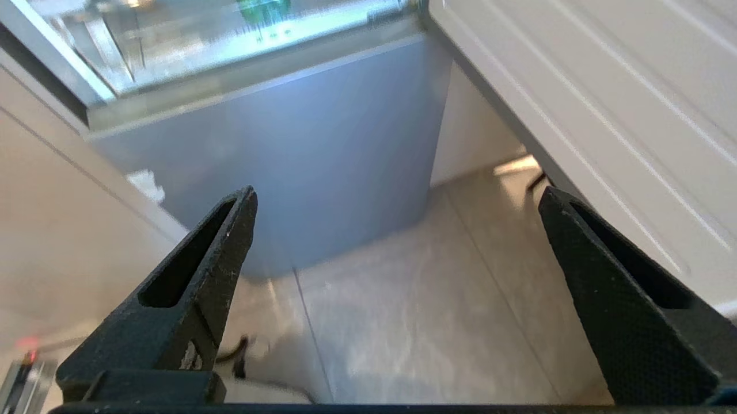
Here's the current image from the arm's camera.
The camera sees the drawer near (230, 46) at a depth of 577 millimeters.
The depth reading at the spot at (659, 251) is 346 millimeters.
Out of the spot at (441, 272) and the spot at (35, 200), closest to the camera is the spot at (35, 200).
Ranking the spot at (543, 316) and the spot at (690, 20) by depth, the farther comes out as the spot at (543, 316).
